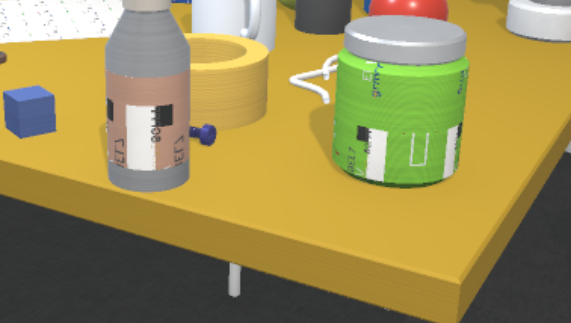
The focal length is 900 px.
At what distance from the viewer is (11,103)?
64.0 cm

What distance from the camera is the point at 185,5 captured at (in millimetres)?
1069

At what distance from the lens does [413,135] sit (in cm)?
56.8

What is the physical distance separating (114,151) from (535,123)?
338 mm

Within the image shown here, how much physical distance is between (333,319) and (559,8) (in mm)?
1375

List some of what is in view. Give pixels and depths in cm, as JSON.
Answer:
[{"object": "cube", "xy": [29, 112], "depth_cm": 63.7}]

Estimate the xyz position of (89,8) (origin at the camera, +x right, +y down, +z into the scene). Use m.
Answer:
(-0.230, -0.180, 1.038)

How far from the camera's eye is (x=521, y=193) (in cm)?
59.8

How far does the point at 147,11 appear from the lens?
53.2 centimetres

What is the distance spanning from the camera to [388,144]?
571 millimetres

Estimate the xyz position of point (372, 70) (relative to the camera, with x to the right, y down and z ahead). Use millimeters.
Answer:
(53, -56, 560)

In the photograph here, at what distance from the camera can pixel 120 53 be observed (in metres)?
0.534

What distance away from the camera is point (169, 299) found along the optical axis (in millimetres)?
2240
